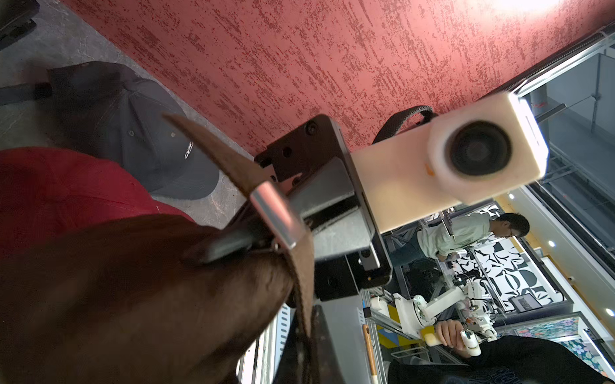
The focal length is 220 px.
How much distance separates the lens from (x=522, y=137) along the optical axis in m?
0.082

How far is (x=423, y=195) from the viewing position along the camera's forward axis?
0.123 m

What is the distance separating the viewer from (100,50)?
1.438ft

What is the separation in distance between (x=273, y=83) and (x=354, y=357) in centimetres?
74.9

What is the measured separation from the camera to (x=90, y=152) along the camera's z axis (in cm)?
31.4

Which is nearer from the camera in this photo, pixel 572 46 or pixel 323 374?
pixel 323 374

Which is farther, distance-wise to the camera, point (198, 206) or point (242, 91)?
point (242, 91)

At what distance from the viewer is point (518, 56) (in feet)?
1.850

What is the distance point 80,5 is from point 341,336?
3.157 ft

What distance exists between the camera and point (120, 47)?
52.7cm

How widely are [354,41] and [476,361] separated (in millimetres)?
1236

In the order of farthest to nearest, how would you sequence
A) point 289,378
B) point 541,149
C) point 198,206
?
point 198,206
point 541,149
point 289,378

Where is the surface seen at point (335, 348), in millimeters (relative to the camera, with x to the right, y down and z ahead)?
(74, 390, 595)

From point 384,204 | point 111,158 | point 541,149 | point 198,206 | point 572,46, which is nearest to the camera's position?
point 541,149

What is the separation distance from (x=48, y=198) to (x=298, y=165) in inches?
9.47

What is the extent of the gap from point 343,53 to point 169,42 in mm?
412

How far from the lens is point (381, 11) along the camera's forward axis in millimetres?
492

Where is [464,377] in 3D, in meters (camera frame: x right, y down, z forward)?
(0.588, 0.652, 0.838)

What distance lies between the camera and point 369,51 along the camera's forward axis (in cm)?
54.5

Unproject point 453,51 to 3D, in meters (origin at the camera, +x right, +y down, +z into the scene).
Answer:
(0.361, -0.325, 0.551)

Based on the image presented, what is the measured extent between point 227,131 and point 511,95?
698 mm

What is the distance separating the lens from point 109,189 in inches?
9.40

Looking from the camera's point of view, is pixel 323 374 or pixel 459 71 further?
pixel 459 71
